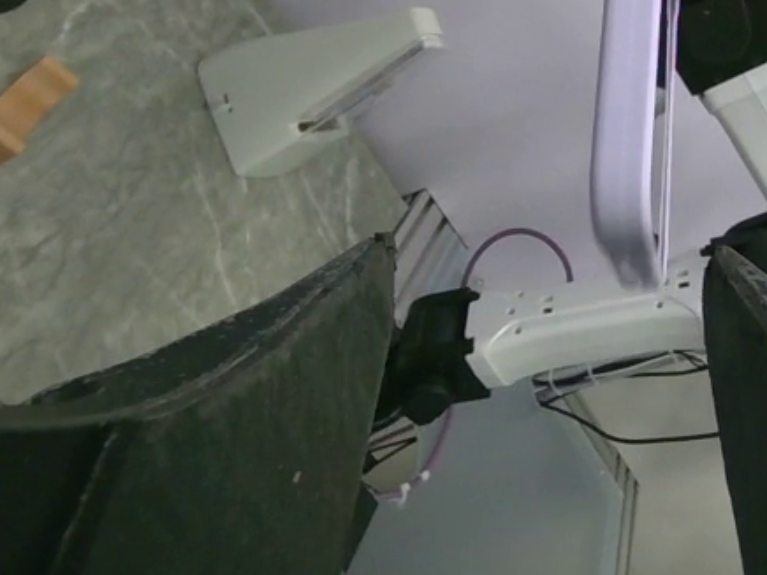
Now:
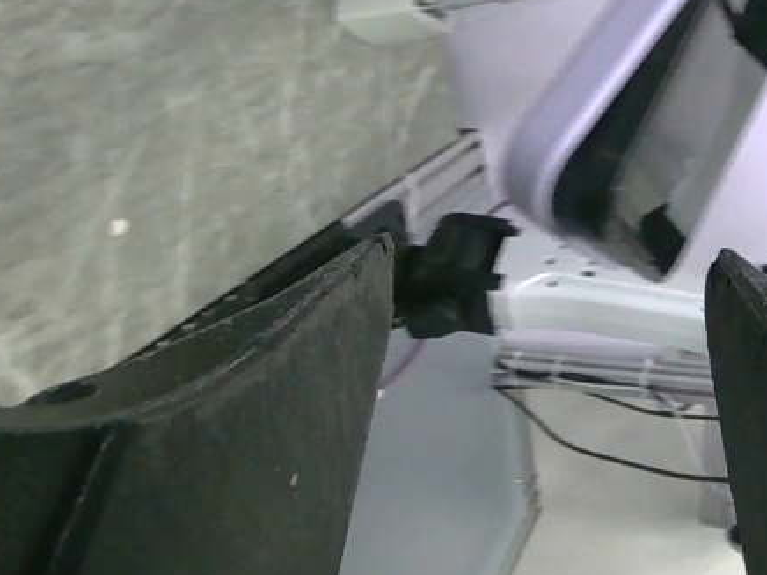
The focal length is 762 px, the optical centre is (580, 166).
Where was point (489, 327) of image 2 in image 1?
[481, 389]
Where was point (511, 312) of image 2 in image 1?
[491, 369]
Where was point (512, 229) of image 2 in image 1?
[475, 294]
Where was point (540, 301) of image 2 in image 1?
[512, 351]
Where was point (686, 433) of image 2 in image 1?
hidden
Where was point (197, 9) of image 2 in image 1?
[97, 243]
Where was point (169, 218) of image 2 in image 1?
hidden
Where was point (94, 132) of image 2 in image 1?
hidden
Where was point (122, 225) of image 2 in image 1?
hidden
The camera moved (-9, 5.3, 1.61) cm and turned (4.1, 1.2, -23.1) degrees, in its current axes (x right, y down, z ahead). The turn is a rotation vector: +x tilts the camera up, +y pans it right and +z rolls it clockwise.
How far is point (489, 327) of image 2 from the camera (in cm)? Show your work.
Same point in image 1: (481, 389)
Lens distortion: small
Without the rotation = (481, 389) rotated by (-4.1, -1.2, 23.1) degrees = (370, 387)
Shift in x = 370 - 489 = -119 px
Pixels from centre = 370 - 580 = -210 px
Depth = (focal length · move right - pixels from centre · move ahead) / shift = (762 · (-9) - (-210) · 1.61) / (-119) = (-6858 - (-338.1)) / (-119) = -6519.9 / (-119) = 54.8 cm
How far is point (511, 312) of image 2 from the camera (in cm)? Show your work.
Same point in image 1: (491, 369)
Lens distortion: small
Without the rotation = (491, 369) rotated by (-4.1, -1.2, 23.1) degrees = (388, 372)
Shift in x = 388 - 511 = -123 px
Pixels from centre = 388 - 580 = -192 px
Depth = (focal length · move right - pixels from centre · move ahead) / shift = (762 · (-9) - (-192) · 1.61) / (-123) = (-6858 - (-309.12)) / (-123) = -6548.88 / (-123) = 53.2 cm
